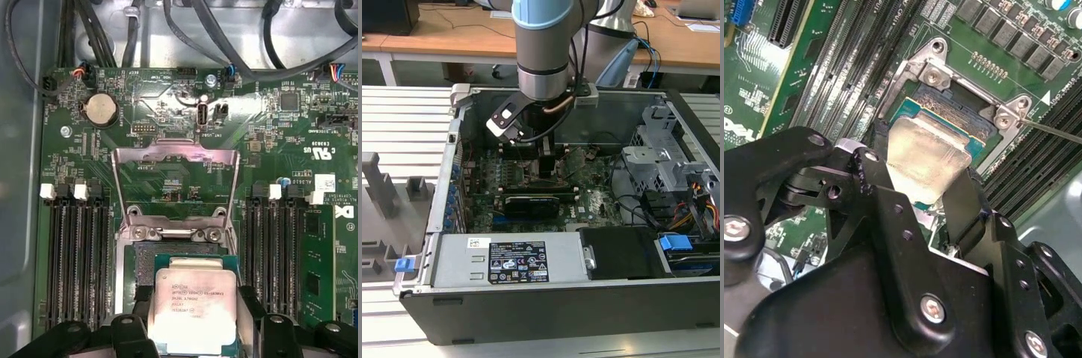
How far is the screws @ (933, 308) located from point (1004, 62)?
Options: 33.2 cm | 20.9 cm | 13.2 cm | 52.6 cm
13.2 cm
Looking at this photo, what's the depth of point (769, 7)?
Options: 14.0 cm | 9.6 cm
14.0 cm
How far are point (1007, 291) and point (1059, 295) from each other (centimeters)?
3.1 cm.
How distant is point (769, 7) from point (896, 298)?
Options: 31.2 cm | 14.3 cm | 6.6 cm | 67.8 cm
14.3 cm
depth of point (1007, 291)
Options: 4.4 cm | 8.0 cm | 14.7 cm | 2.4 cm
8.0 cm
